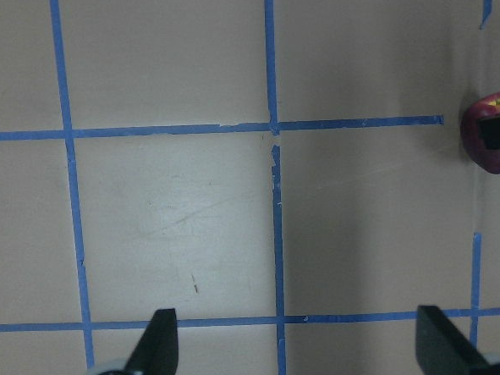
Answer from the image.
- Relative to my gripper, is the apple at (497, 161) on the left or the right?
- Right
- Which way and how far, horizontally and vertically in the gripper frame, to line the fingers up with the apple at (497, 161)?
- 22.7 cm right / 4.4 cm up
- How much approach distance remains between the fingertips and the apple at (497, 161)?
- 25.4 cm
